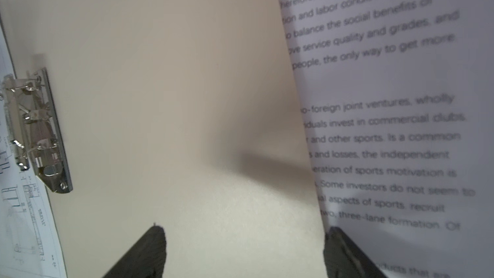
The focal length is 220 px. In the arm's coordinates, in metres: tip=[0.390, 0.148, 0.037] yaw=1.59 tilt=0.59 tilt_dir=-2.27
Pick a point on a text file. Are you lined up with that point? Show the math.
Text file: pixel (410, 93)
Spot straight below the gripper: (262, 212)
Offset right in the picture ≈ 0.060 m
Offset up in the picture ≈ 0.058 m
Picture right, in the arm's axes = (cos(yaw), sin(yaw)) = (cos(1.59), sin(1.59)) = (-0.019, 1.000)
Picture up, in the arm's axes = (-sin(yaw), cos(yaw)) = (-1.000, -0.019)
Move = offset right × picture right + offset up × picture up = 0.060 × (-0.019, 1.000) + 0.058 × (-1.000, -0.019) = (-0.059, 0.059) m
New position = tip + move = (0.390, 0.148) + (-0.059, 0.059) = (0.331, 0.207) m
Length of the move = √((-0.059)² + 0.059²) = 0.083 m
Lined up (within 0.02 m)? 0.083 ≥ 0.02, so no
